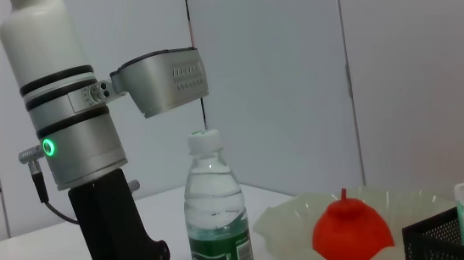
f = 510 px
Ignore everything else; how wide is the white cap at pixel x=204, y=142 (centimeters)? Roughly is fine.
About 3 cm
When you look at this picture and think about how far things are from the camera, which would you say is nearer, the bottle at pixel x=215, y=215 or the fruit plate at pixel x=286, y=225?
The bottle
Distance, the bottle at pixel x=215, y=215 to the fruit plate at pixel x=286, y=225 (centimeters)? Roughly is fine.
About 16 cm
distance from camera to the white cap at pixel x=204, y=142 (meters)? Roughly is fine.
About 0.48 m
